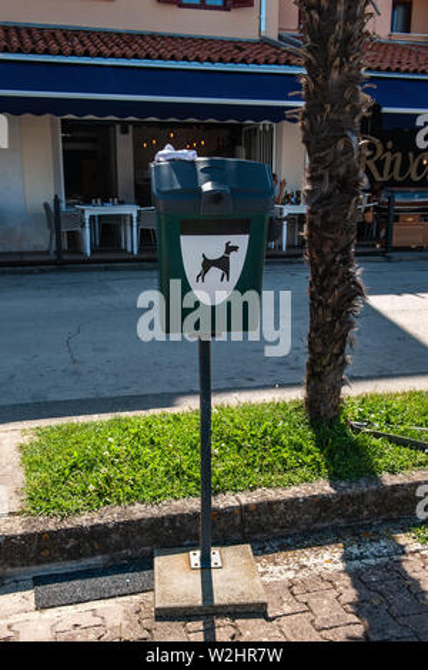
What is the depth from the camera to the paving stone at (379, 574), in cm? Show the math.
Opposite edges: (351, 578), (400, 571)
Real size across the view ≈ 23.7 cm
Size in pixels = sqrt((400 - 351)^2 + (578 - 571)^2) = 49 px
Focal length ≈ 630 px
Distance from the camera = focal length * real size / size in pixels = 630 * 23.7 / 49 = 304.7 cm
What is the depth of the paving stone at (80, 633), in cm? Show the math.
Opposite edges: (54, 636), (106, 632)
Real size across the view ≈ 22.1 cm
Size in pixels = sqrt((106 - 54)^2 + (636 - 632)^2) = 52 px
Distance from the camera = focal length * real size / size in pixels = 630 * 22.1 / 52 = 267.8 cm
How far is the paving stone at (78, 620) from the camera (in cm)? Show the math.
Opposite edges: (53, 624), (103, 620)
Real size across the view ≈ 21.7 cm
Size in pixels = sqrt((103 - 53)^2 + (624 - 620)^2) = 50 px
Distance from the camera = focal length * real size / size in pixels = 630 * 21.7 / 50 = 273.4 cm
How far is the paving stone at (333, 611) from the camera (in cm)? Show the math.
Opposite edges: (301, 598), (360, 623)
Real size across the view ≈ 28.4 cm
Size in pixels = sqrt((360 - 301)^2 + (623 - 598)^2) = 64 px
Distance from the camera = focal length * real size / size in pixels = 630 * 28.4 / 64 = 279.6 cm
